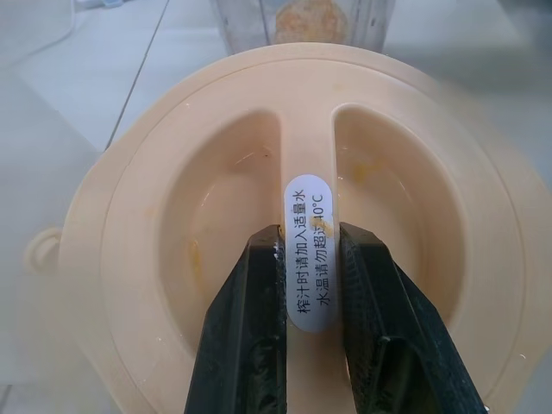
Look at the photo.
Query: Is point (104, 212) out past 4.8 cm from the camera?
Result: Yep.
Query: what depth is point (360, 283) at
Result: Looks like 7.0 cm.
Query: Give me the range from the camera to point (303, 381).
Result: I'd estimate 8.3 cm.
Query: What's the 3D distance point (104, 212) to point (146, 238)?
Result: I'd say 1.7 cm.
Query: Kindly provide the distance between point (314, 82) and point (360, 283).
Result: Around 7.6 cm.
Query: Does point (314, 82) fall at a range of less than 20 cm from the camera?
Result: Yep.
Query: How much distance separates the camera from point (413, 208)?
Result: Approximately 11.8 cm.
